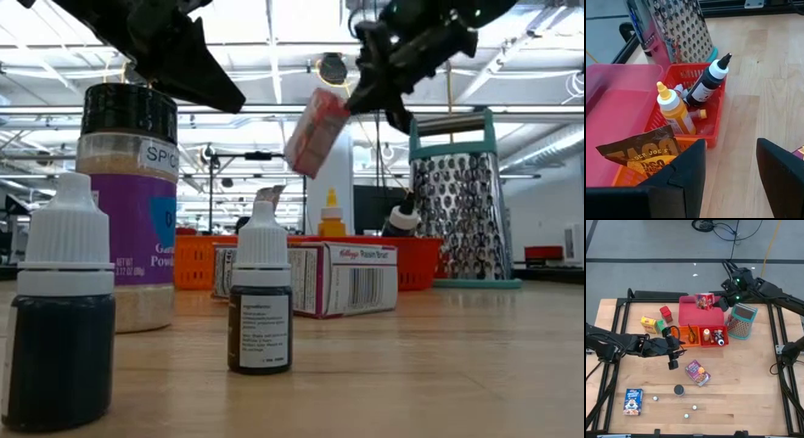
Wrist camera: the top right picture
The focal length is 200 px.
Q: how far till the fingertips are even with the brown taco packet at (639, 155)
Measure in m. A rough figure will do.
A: Around 0.08 meters
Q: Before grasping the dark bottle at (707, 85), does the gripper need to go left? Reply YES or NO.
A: YES
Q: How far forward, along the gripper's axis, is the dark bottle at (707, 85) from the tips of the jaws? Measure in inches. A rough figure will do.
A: Around 8 inches
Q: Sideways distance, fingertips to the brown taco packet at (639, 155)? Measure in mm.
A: 87 millimeters left
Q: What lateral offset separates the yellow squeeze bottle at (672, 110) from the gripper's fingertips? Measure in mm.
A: 63 millimeters left
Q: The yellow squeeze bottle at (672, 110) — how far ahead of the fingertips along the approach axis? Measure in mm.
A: Around 151 millimeters
